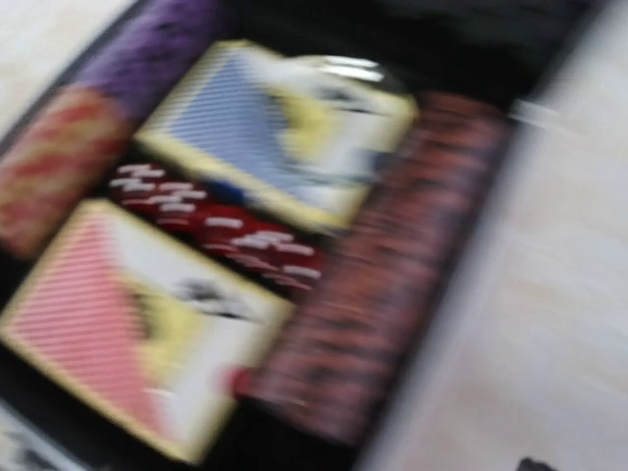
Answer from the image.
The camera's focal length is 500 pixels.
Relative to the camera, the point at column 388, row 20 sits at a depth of 0.21 m.
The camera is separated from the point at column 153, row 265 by 0.18 m.
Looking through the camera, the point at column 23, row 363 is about 0.16 m away.
